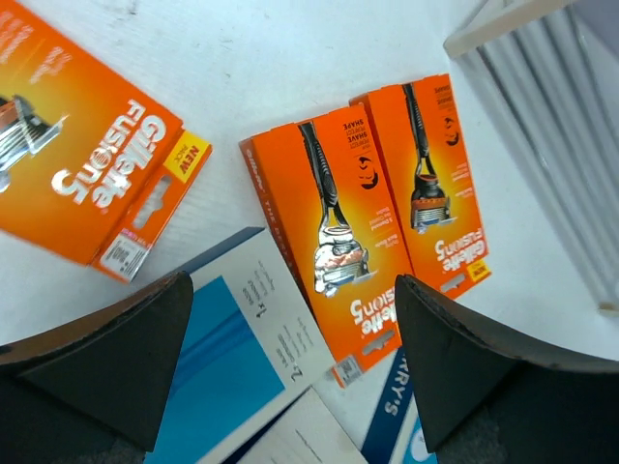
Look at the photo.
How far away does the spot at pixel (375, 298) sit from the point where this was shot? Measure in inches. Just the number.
11.8

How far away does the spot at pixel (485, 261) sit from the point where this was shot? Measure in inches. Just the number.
16.0

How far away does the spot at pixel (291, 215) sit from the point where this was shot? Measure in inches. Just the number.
10.2

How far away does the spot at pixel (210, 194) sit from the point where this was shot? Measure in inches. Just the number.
10.1

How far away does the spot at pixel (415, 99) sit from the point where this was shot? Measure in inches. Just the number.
12.4

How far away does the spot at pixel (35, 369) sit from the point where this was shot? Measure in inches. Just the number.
2.5

